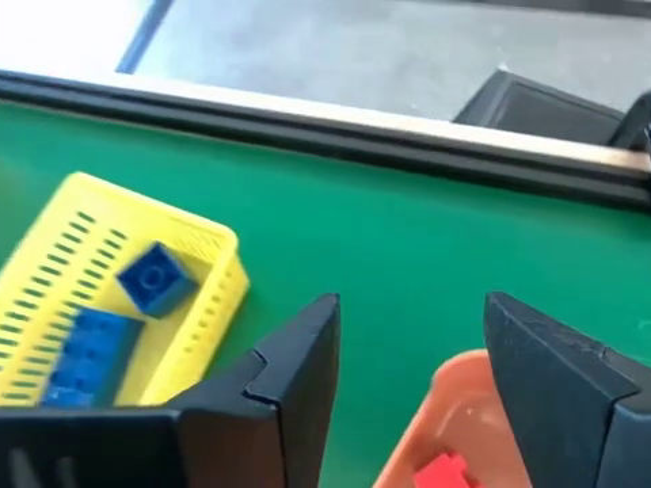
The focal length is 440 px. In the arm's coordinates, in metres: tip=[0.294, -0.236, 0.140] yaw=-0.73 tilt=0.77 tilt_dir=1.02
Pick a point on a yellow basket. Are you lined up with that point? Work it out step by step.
Yellow basket: pixel (99, 224)
Where the gripper would land if lowered straight down: (440, 365)
Error right in the image: about -0.204 m
Error up in the image: about 0.090 m
Image right, in the arm's axes = (cos(yaw), sin(yaw)) = (cos(-0.73), sin(-0.73)) = (0.745, -0.667)
Image up, in the arm's axes = (-sin(yaw), cos(yaw)) = (0.667, 0.745)
Move = error right * image right + error up * image up = -0.204 * (0.745, -0.667) + 0.090 * (0.667, 0.745) = (-0.092, 0.203) m
New position = tip + move = (0.294, -0.236) + (-0.092, 0.203) = (0.202, -0.033) m
Distance to move = sqrt((-0.092)^2 + 0.203^2) = 0.223 m
Lined up (within 0.02 m)? 0.223 >= 0.02, so no
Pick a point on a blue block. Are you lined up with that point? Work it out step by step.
Blue block: pixel (156, 279)
Where the gripper would land if lowered straight down: (440, 365)
Error right in the image: about -0.167 m
Error up in the image: about 0.056 m
Image right, in the arm's axes = (cos(yaw), sin(yaw)) = (cos(-0.73), sin(-0.73)) = (0.745, -0.667)
Image up, in the arm's axes = (-sin(yaw), cos(yaw)) = (0.667, 0.745)
Move = error right * image right + error up * image up = -0.167 * (0.745, -0.667) + 0.056 * (0.667, 0.745) = (-0.087, 0.153) m
New position = tip + move = (0.294, -0.236) + (-0.087, 0.153) = (0.207, -0.083) m
Distance to move = sqrt((-0.087)^2 + 0.153^2) = 0.176 m
Lined up (within 0.02 m)? 0.176 >= 0.02, so no
